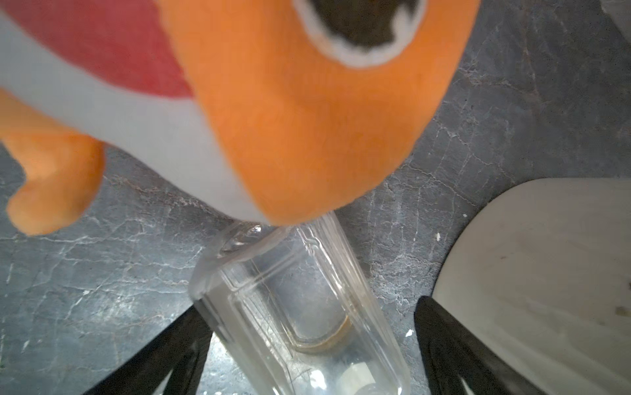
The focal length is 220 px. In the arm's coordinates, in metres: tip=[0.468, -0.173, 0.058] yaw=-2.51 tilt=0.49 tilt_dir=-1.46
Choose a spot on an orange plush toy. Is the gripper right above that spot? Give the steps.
Orange plush toy: at (167, 83)
Where the gripper would land: (296, 273)
Gap right in the image ≈ -0.037 m
Gap up in the image ≈ 0.070 m
Image right, in the arm's axes = (cos(yaw), sin(yaw)) = (cos(-2.51), sin(-2.51)) = (-0.807, -0.590)
Image up, in the arm's axes = (-sin(yaw), cos(yaw)) = (0.590, -0.807)
Move = gap right × image right + gap up × image up = -0.037 × (-0.807, -0.590) + 0.070 × (0.590, -0.807) = (0.071, -0.035) m
Goal = tip + move = (0.468, -0.173) + (0.071, -0.035) = (0.539, -0.208) m
Length of the move = √(0.071² + (-0.035)²) = 0.079 m
Lined up (within 0.02 m)? 0.079 ≥ 0.02, so no
